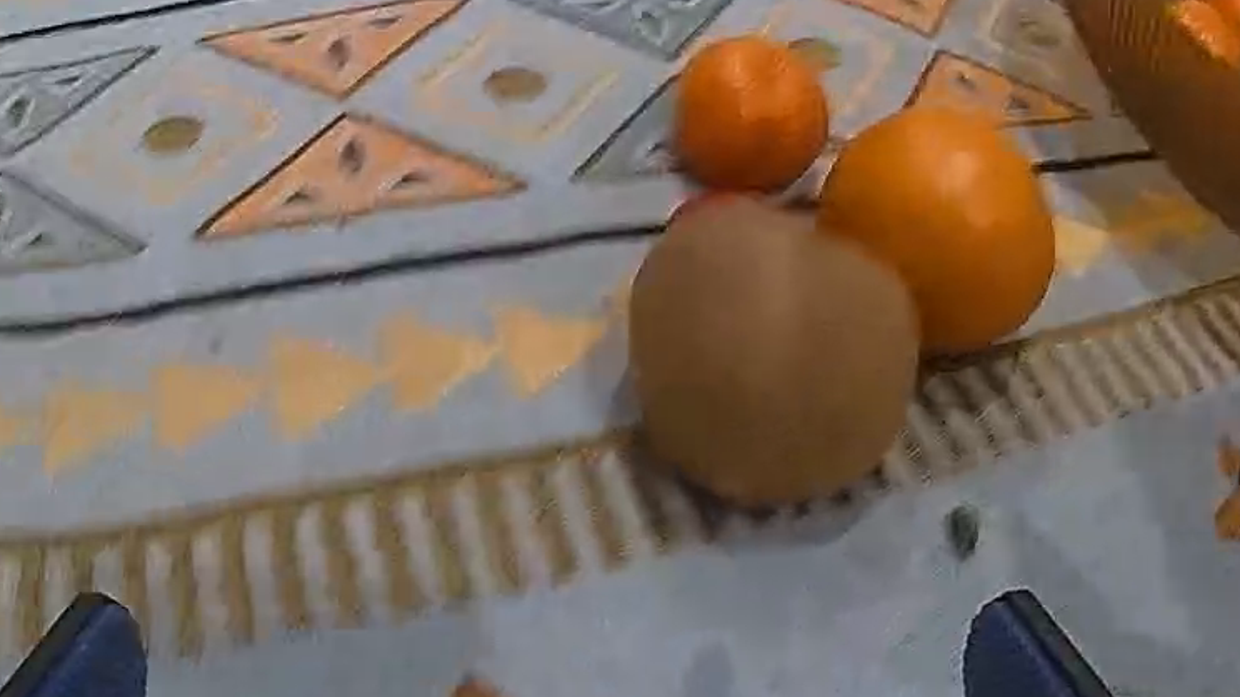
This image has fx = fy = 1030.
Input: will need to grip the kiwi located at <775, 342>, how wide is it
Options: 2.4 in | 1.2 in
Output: 2.4 in
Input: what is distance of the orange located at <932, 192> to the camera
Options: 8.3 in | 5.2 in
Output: 8.3 in
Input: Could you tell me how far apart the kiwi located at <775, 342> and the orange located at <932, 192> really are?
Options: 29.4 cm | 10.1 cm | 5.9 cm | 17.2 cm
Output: 5.9 cm
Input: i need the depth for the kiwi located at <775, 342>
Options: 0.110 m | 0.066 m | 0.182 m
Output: 0.182 m
